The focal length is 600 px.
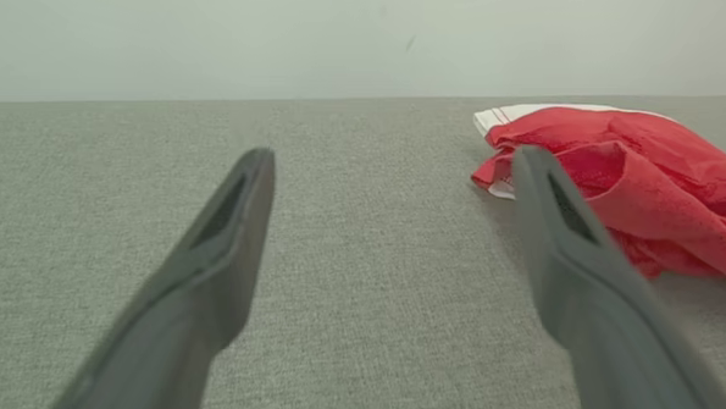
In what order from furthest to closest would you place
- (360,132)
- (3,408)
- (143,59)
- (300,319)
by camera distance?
(143,59) > (360,132) > (300,319) > (3,408)

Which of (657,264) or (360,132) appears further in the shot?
(360,132)

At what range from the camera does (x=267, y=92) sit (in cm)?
61.0

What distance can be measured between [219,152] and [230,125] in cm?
4.2

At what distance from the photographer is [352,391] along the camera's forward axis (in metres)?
0.228

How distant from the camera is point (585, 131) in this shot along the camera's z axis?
28.7 centimetres

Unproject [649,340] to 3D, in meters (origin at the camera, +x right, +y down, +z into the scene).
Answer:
(0.031, 0.015, 0.067)

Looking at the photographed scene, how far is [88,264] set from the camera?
27.2 cm

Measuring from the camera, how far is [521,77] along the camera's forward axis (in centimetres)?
64.9

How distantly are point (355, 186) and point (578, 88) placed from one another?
43.4cm

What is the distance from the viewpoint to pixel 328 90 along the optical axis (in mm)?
621

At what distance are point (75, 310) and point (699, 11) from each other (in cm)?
68.6

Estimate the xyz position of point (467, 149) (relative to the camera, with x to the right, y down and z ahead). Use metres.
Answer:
(0.066, -0.036, 0.381)

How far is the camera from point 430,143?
0.384 metres

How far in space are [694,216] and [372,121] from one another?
0.742 ft

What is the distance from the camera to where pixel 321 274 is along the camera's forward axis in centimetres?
27.3

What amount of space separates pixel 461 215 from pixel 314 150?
103 mm

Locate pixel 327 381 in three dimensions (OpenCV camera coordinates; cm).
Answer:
(-1.3, 6.3, 23.1)

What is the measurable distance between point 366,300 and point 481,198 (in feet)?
0.337

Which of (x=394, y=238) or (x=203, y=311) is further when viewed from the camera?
(x=394, y=238)

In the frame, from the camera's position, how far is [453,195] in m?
0.331

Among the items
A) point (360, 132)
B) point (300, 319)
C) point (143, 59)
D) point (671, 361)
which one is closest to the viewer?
point (671, 361)

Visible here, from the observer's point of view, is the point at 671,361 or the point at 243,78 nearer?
the point at 671,361
